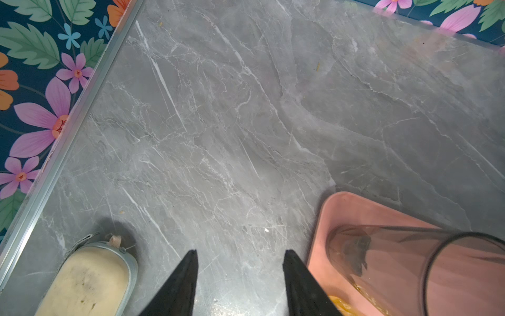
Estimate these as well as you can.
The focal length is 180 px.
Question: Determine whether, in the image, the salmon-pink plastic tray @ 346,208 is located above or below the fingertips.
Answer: Above.

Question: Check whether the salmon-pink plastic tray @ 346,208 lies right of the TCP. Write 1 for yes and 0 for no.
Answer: 1

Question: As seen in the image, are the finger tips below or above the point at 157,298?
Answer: Above.

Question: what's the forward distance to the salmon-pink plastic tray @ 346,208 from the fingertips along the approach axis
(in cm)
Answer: 13.0 cm.

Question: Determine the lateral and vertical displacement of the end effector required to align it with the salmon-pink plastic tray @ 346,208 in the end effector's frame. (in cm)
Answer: Right 14.3 cm / down 8.3 cm.

